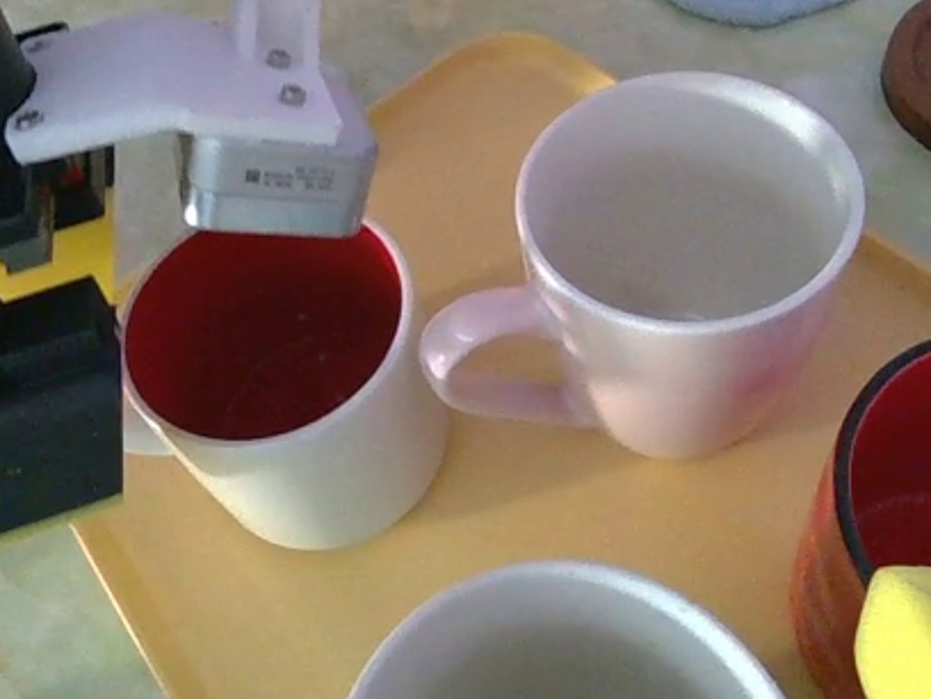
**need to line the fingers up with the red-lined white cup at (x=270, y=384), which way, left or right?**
left

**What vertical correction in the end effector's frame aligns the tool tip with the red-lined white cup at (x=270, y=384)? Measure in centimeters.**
9.7 down

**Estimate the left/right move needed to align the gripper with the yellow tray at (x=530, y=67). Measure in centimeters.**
5.5 to the right

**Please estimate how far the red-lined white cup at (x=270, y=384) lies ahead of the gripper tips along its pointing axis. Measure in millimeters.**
202

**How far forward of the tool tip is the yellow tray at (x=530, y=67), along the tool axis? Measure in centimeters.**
32.9

